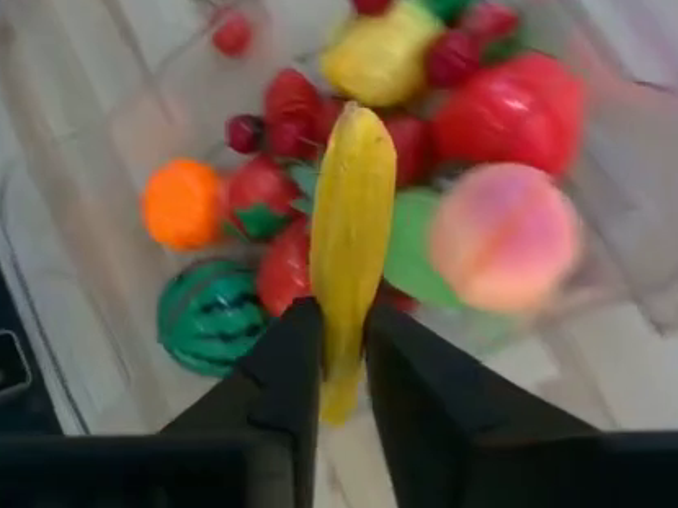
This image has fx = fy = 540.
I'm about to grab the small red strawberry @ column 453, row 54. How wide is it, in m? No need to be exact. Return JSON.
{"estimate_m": 0.02}
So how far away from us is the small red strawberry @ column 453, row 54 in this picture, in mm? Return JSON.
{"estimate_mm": 224}
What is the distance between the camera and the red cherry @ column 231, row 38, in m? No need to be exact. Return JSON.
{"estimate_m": 0.30}
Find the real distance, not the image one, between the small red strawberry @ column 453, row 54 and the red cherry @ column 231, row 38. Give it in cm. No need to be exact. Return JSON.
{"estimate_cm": 13}
